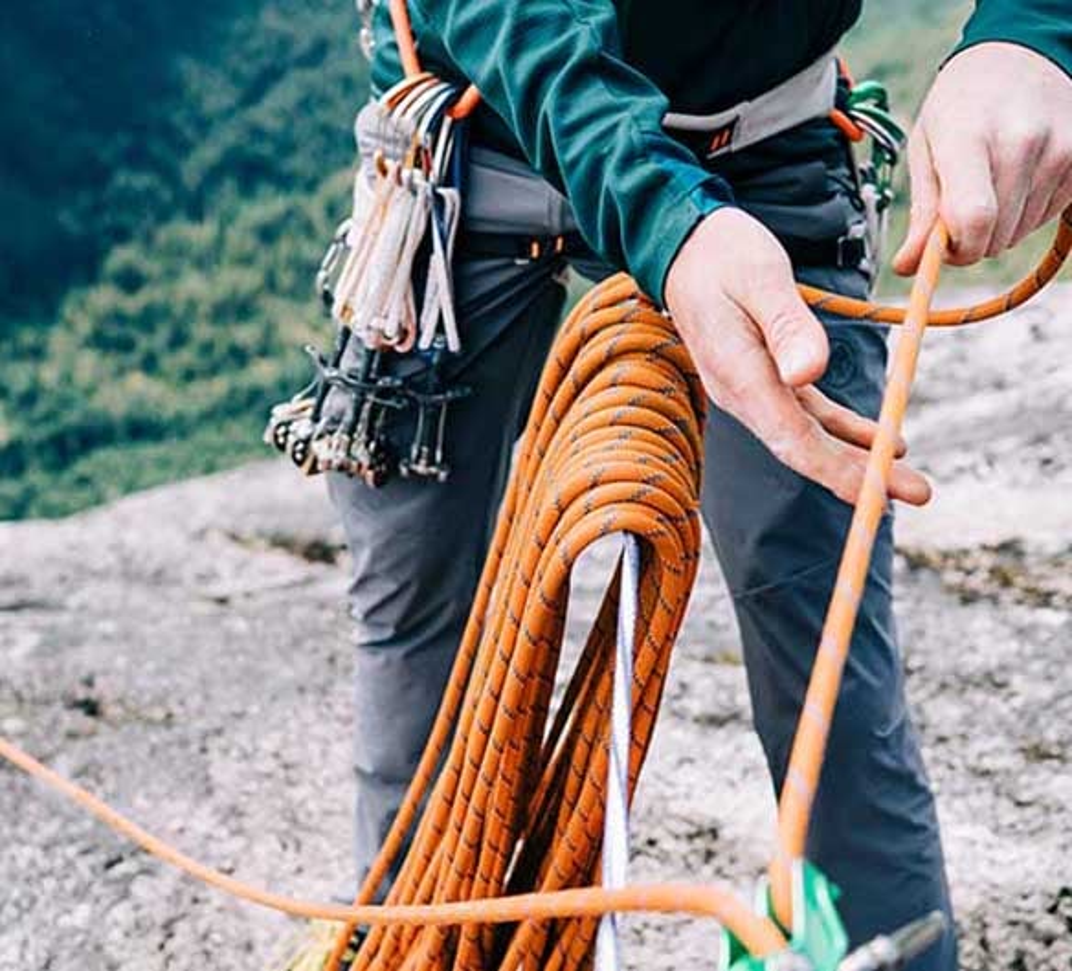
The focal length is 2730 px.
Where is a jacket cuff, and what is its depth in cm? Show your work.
Pixel: (674, 234)
Edge pixels: (639, 285), (714, 177)
Span in pixels = √((714 − 639)² + (285 − 177)²) = 131 px
True span ≈ 9.0 cm
Depth = focal length × true span / span in pixels = 2730 × 9.0 / 131 = 187.6 cm
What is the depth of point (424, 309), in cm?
240.7
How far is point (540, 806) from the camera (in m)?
2.09
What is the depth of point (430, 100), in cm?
236.0
